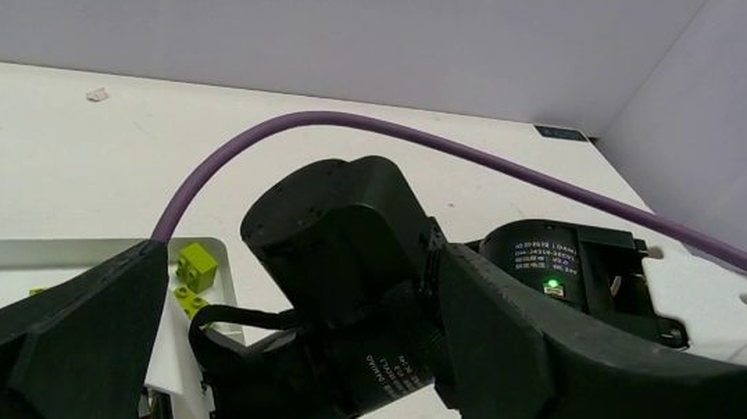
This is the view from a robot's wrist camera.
- In which direction, right or left, would the lime green lego at <196, 269> travel across the frame if it were taken away from the middle?
(A) right
(B) left
- (B)
- Of the two sideways gaps around the lime green lego at <196, 269>, is the gap to the left border the larger one?
(A) yes
(B) no
- (B)
